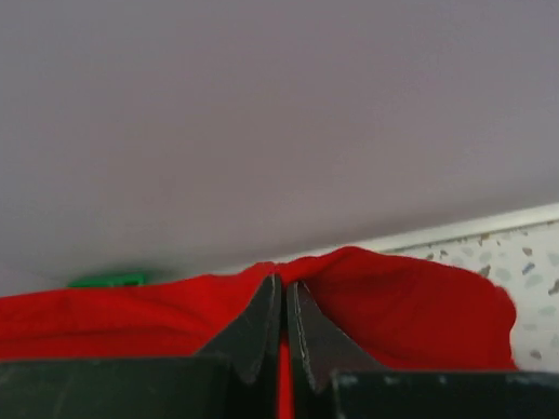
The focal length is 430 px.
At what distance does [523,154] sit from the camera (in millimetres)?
410

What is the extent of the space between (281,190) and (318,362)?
425mm

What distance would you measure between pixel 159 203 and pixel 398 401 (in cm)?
53.4

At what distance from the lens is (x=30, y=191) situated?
529 millimetres

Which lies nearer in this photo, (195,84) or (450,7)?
(450,7)

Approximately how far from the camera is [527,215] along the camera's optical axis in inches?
19.40

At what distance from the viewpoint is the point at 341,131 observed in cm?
39.4

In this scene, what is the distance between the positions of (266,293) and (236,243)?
528 mm

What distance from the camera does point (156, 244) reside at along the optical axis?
66.5 centimetres

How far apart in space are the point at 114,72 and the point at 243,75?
10.3cm

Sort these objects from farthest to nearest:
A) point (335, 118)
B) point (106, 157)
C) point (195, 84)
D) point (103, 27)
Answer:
1. point (106, 157)
2. point (335, 118)
3. point (195, 84)
4. point (103, 27)

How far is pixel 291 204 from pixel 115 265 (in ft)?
1.33

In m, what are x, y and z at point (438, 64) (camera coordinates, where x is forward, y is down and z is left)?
(0.317, -0.107, -0.118)

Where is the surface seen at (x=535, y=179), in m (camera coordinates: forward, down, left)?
(0.446, -0.032, -0.273)

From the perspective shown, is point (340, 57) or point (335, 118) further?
point (335, 118)

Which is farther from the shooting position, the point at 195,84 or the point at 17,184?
the point at 17,184

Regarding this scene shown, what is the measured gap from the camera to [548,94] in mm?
338

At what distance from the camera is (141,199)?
532mm

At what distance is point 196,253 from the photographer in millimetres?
691

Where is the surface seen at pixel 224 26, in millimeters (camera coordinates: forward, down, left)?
(298, -125, 38)

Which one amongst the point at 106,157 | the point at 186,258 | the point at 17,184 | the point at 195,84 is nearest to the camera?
the point at 195,84

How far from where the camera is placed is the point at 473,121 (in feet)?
1.22

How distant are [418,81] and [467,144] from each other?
0.10 m
